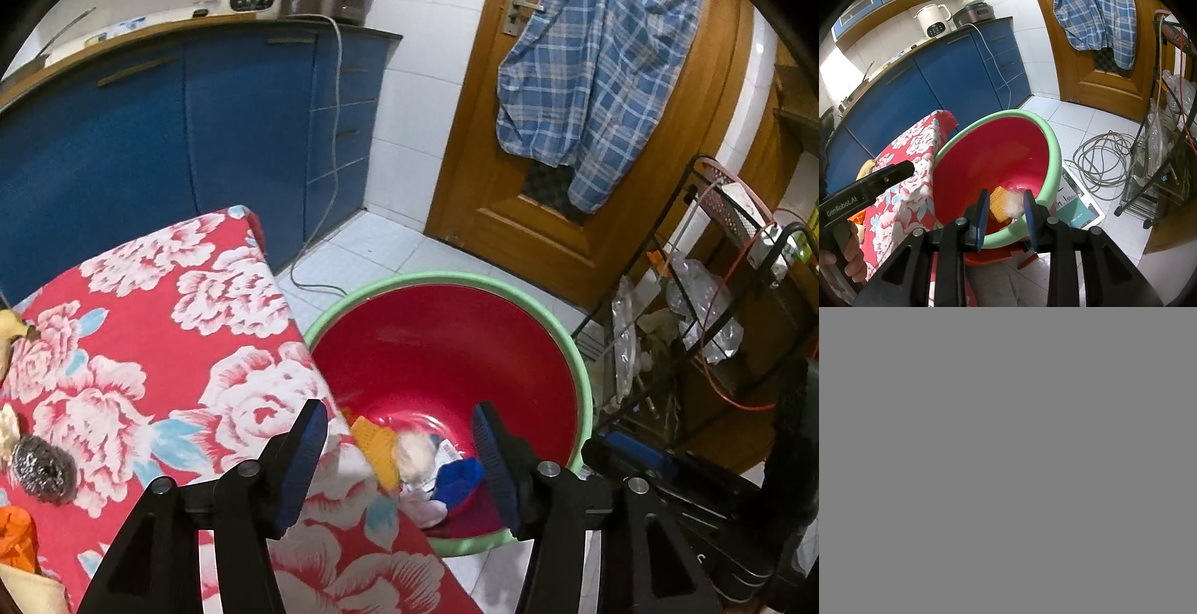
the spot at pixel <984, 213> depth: 9.2 centimetres
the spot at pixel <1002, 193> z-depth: 41.7 centimetres
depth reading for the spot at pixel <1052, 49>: 76.7 centimetres
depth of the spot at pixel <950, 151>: 30.4 centimetres
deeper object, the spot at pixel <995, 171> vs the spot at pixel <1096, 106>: the spot at pixel <1096, 106>
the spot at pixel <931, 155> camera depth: 25.8 centimetres
